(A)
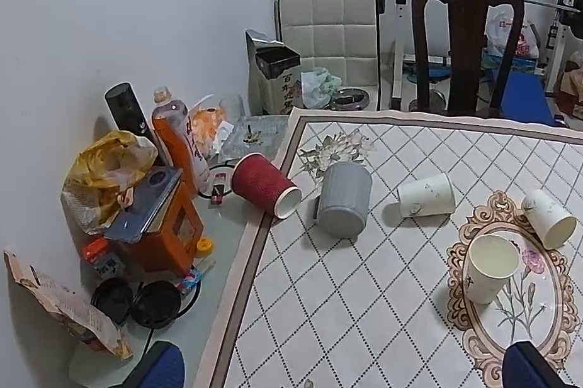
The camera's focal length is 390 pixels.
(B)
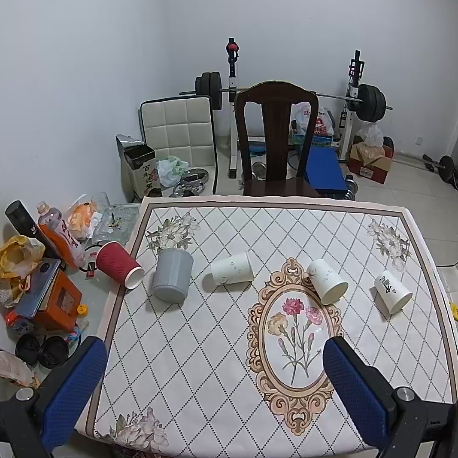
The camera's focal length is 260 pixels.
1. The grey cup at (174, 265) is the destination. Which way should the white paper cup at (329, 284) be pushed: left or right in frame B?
left
